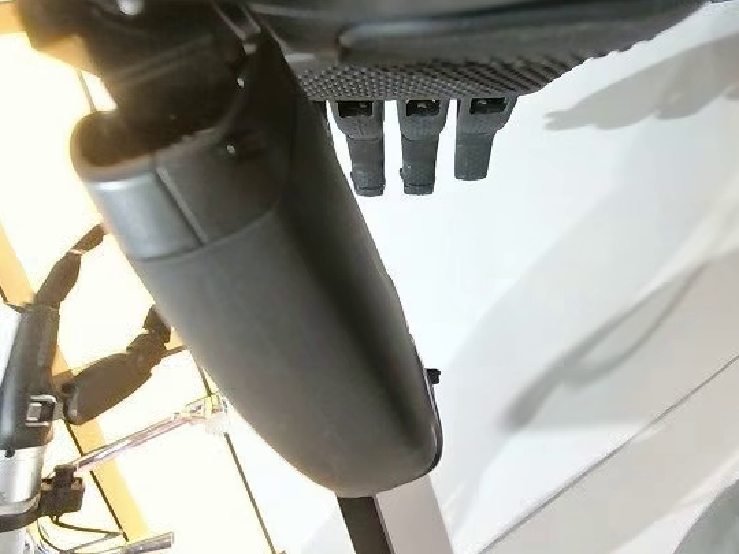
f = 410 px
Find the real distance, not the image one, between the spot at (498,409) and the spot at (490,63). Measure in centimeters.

Approximately 38 cm.

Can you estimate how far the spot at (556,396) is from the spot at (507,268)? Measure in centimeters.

My estimate is 15 cm.

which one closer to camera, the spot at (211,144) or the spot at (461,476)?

The spot at (211,144) is nearer.

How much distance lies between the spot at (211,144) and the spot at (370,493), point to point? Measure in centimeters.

8 cm or so.

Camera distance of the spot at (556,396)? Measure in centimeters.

Roughly 42 cm from the viewpoint.

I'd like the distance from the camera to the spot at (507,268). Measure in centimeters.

39 cm or so.

